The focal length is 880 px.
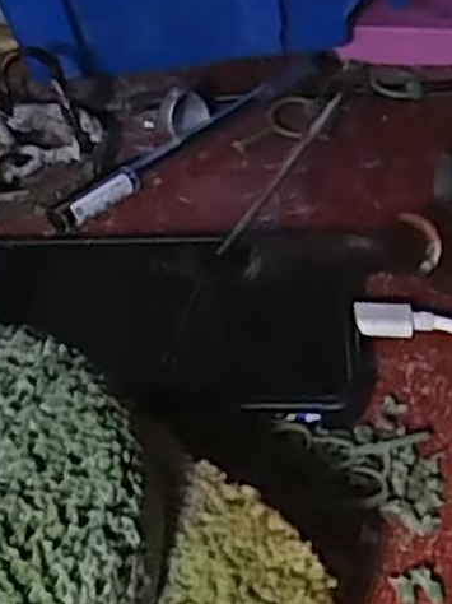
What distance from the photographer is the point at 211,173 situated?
347mm

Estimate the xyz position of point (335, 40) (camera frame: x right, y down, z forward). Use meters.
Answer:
(0.048, -0.115, 0.378)

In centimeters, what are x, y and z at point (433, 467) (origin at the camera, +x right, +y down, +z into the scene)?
(5.6, 4.4, 24.3)

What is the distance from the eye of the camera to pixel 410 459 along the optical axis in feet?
0.799

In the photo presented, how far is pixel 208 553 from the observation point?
0.185 meters

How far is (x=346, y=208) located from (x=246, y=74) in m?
0.094

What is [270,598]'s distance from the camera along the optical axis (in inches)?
7.04

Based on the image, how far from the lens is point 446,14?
1.281 feet

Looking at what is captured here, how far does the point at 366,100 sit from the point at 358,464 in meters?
0.182

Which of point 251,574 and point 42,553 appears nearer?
point 42,553

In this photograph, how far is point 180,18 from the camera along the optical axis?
363mm

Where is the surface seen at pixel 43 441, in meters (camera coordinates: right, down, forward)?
(-0.036, 0.027, 0.177)

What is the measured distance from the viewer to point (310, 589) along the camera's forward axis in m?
0.183

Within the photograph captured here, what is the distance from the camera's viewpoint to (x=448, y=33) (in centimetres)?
38.4

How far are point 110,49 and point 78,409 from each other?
0.774 ft

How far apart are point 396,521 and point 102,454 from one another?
0.093 metres

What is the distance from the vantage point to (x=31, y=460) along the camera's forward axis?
0.173 meters

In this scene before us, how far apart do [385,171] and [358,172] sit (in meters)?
0.010

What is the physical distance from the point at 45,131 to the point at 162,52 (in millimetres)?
63
